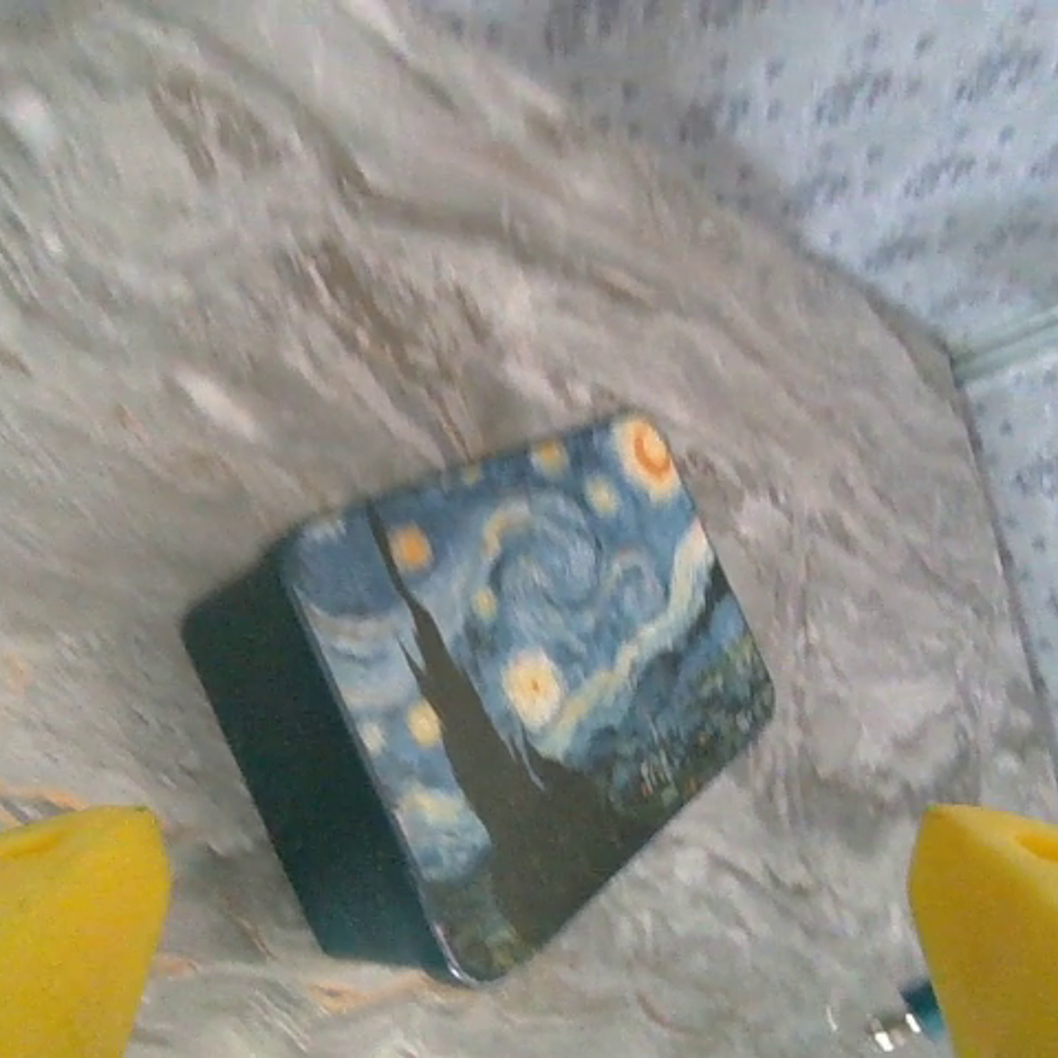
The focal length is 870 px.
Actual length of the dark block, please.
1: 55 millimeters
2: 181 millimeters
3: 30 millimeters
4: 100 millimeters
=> 2
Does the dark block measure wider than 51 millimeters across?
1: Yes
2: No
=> 1
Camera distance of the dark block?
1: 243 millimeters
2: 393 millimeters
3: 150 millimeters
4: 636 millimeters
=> 1
